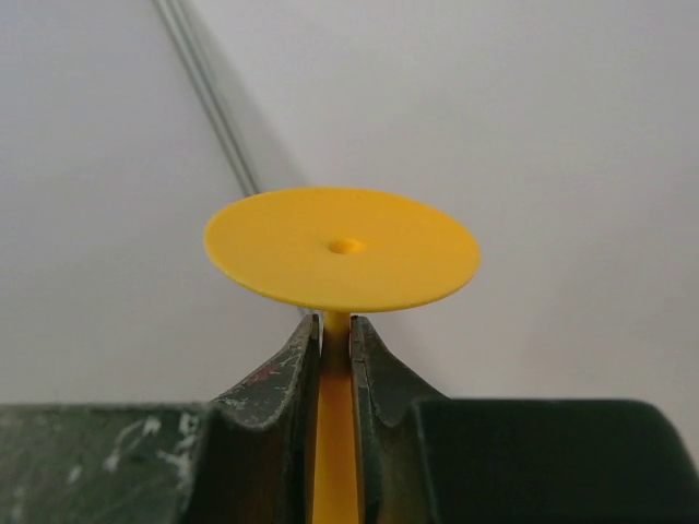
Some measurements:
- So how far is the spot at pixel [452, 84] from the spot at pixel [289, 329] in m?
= 0.643
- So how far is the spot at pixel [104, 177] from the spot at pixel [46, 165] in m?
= 0.078
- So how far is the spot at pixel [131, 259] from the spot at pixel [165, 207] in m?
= 0.105
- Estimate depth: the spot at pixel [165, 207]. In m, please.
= 0.746
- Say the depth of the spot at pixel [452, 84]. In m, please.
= 0.410
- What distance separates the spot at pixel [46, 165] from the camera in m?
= 0.638
